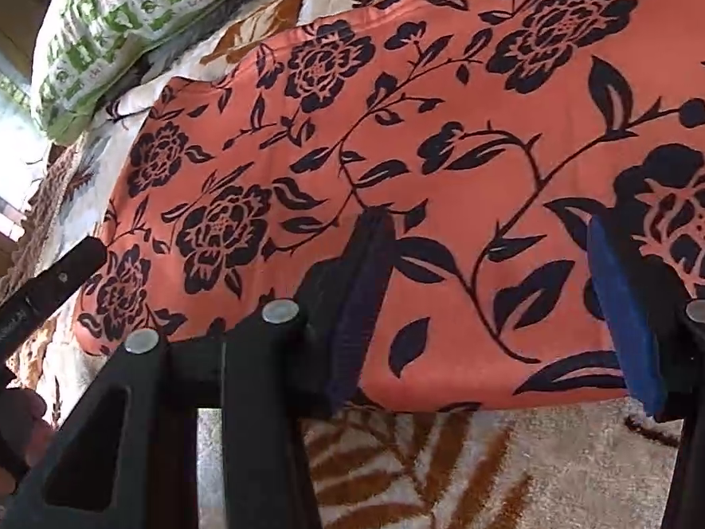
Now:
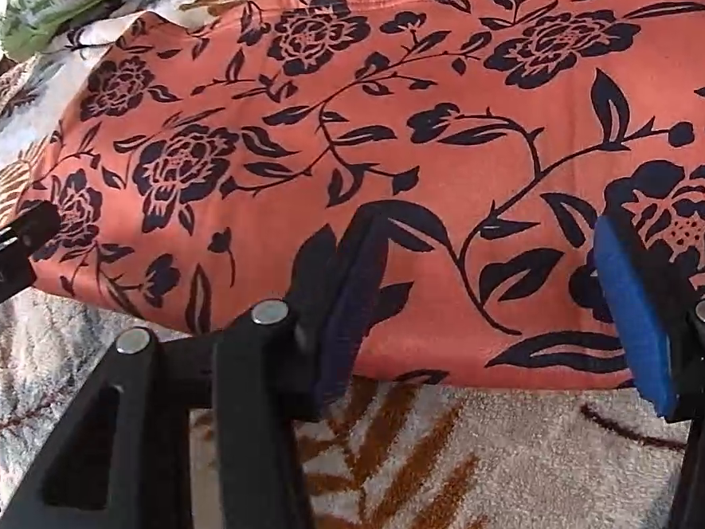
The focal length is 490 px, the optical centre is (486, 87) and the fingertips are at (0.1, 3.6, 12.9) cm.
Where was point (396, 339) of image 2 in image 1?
[428, 378]
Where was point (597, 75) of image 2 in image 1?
[594, 63]
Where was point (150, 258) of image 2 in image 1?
[205, 324]
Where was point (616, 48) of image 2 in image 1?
[613, 31]
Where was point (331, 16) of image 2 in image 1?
[338, 42]
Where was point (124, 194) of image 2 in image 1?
[168, 258]
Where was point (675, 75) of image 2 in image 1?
[679, 47]
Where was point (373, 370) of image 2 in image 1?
[416, 408]
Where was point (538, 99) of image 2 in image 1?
[536, 103]
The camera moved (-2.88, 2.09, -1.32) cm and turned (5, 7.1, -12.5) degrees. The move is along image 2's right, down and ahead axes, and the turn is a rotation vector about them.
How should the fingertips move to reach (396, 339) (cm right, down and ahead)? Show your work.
Match in image 1: (428, 378)
Lens distortion: too large to triangulate
Depth ≈ 14.6 cm
Right of the camera ≈ -3.0 cm
Down from the camera ≈ 8.4 cm
Offset = (right, down, depth) − fingertips = (-3.0, 8.4, 14.6) − (0.1, 3.6, 12.9) = (-3.1, 4.8, 1.7) cm
Would the fingertips close on that exact spot? no
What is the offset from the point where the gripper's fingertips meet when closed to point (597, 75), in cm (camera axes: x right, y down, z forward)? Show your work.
Match in image 1: (594, 63)
Lens distortion: small
With the camera's turn undone = (594, 63) rotated by (-5, -7.1, 12.5) degrees = (530, 123)
Shift in x = 530 − 597 = -67 px
Pixels from centre = 530 − 486 = 44 px
Depth = (focal length × move right − pixels from centre × move ahead) / shift = (490 × (-2.88) − 44 × (-1.32)) / (-67) = (-1411.2 − (-58.08)) / (-67) = -1353.12 / (-67) = 20.2 cm
Right of the camera = (x − centre x) × depth / focal length = (597 − 486) × 20.2 / 490 = 4.6 cm
Down from the camera = (y − centre y) × depth / focal length = (75 − 87) × 20.2 / 490 = -0.5 cm
Offset = (right, down, depth) − fingertips = (4.6, -0.5, 20.2) − (0.1, 3.6, 12.9) = (4.5, -4.1, 7.3) cm
Would the fingertips close on that exact spot? no
